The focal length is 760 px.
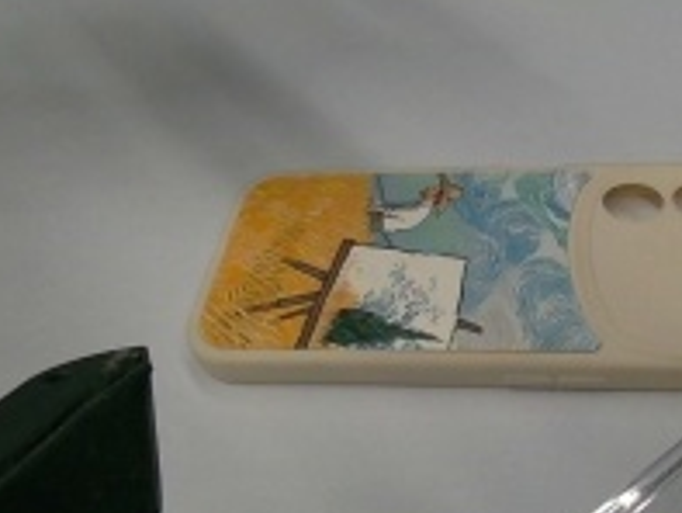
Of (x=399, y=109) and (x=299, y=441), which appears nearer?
(x=299, y=441)

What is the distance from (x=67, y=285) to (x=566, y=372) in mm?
169

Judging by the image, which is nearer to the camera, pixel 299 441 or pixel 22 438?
pixel 22 438

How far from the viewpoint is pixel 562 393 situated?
195mm

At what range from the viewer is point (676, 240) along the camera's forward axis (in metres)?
0.209

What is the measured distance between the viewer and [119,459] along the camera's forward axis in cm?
8.3

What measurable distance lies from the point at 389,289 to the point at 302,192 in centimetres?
5.5

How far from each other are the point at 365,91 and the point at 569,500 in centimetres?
19.1

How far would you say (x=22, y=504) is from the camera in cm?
7.0

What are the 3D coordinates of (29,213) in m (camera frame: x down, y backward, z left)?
(-0.015, -0.298, 0.114)

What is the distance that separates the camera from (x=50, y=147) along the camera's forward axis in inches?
12.84

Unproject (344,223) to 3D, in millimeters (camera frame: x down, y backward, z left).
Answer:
(-10, -239, -2)

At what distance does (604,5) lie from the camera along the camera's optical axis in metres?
0.323

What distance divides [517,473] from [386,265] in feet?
0.238

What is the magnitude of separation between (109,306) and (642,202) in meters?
0.174

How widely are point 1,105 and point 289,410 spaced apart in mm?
223

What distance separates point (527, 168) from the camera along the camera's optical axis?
0.794ft

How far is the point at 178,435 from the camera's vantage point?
0.214 m

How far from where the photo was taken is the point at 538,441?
187 millimetres

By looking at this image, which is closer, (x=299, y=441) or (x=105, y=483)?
(x=105, y=483)

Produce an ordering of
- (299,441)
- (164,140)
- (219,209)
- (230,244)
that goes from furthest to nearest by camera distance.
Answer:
1. (164,140)
2. (219,209)
3. (230,244)
4. (299,441)

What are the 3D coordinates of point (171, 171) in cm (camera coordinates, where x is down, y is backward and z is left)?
(-3.1, -29.9, 6.3)

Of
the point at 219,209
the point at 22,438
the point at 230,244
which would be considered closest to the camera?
the point at 22,438
